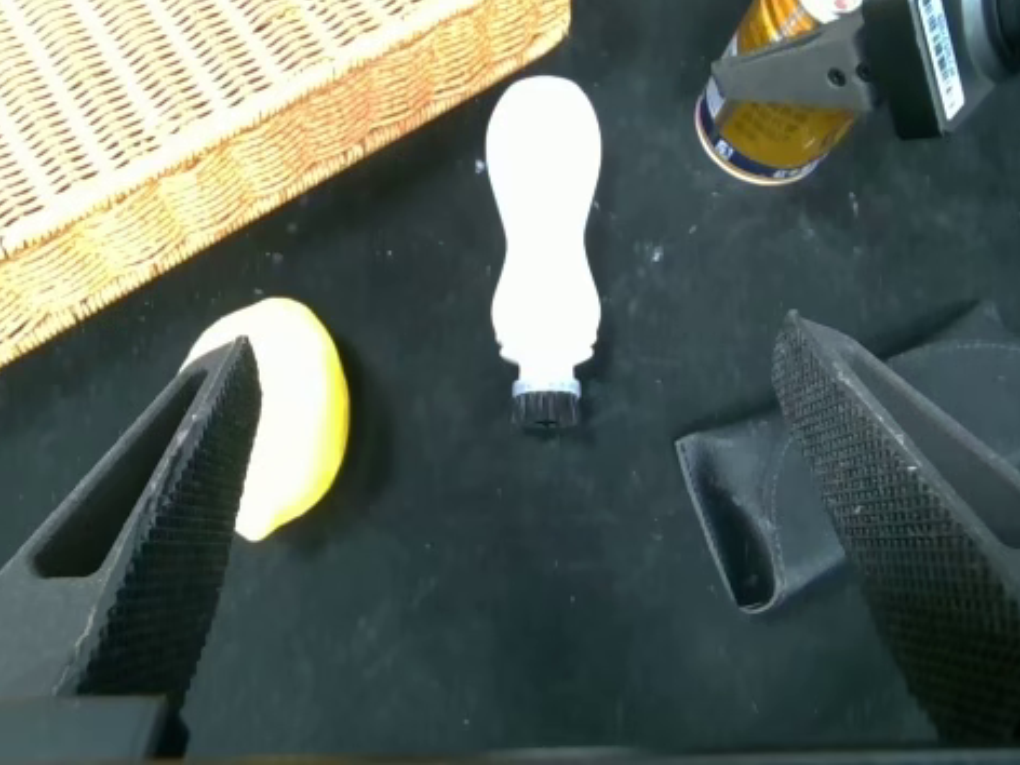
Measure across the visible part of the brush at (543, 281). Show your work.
Physical span ≈ 15.3 cm
Endpoints: (541, 76), (545, 428)
Span in the image = sqrt((545 - 541)^2 + (428 - 76)^2) = 352 px
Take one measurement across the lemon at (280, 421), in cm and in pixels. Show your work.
Physical span ≈ 7.8 cm
Endpoints: (244, 310), (310, 509)
Span in the image = sqrt((310 - 244)^2 + (509 - 310)^2) = 210 px
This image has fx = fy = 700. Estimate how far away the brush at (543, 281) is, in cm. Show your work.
Depth = focal length * physical span / span in the image = 700 * 15.3 / 352 = 30.4 cm
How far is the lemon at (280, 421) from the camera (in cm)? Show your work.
Depth = focal length * physical span / span in the image = 700 * 7.8 / 210 = 26.0 cm
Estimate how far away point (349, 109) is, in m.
0.292
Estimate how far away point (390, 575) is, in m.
0.277
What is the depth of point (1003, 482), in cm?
8.3
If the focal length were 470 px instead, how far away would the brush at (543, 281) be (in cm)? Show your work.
Depth = focal length * physical span / span in the image = 470 * 15.3 / 352 = 20.4 cm
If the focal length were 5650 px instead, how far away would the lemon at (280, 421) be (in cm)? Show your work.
Depth = focal length * physical span / span in the image = 5650 * 7.8 / 210 = 209.9 cm
